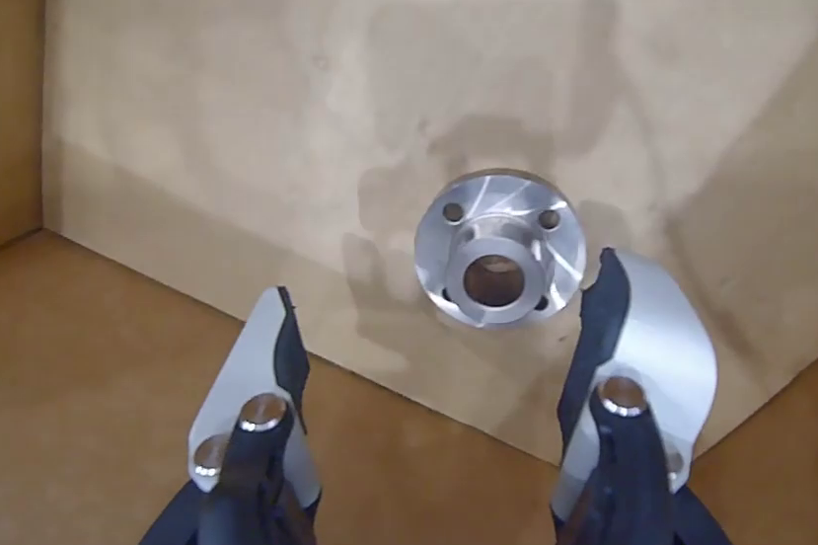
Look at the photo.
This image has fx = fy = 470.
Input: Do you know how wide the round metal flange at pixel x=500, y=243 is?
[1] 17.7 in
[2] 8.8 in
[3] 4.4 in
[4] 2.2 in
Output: 4
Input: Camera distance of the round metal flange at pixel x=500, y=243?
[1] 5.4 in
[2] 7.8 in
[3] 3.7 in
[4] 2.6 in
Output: 1
